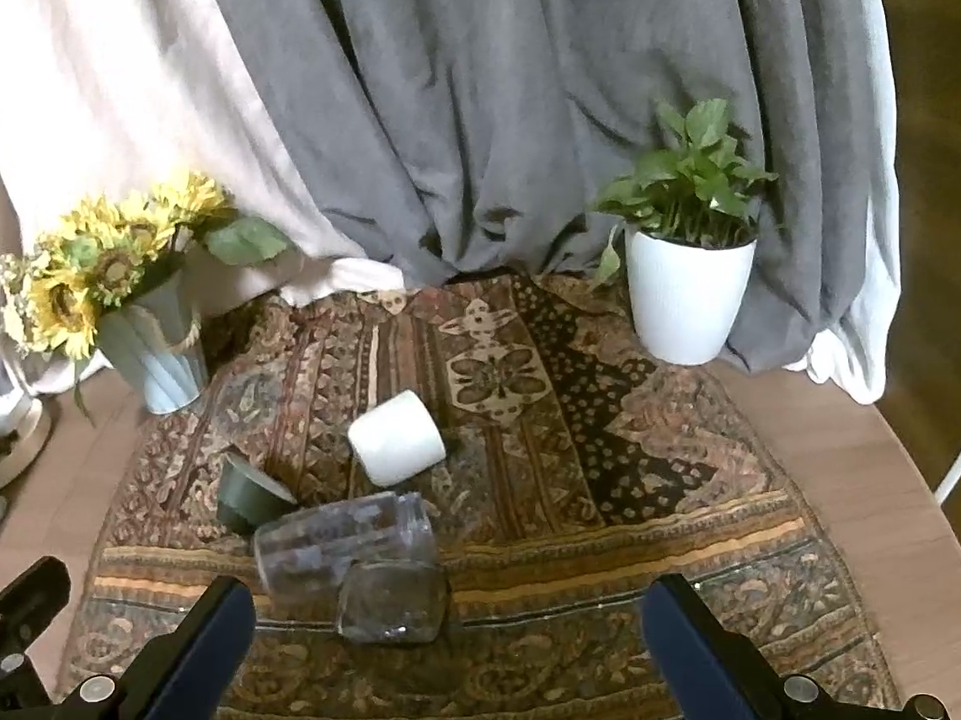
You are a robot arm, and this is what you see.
From the wrist camera view, can you tell which is longer in reality, the white plant pot located at (685, 289) or the white cup?

the white plant pot

The white cup is fixed in place; which horizontal direction should the white plant pot located at (685, 289) be shifted to reach it?

left

Should the white plant pot located at (685, 289) go down or up in the frame in order to reach the white cup?

down

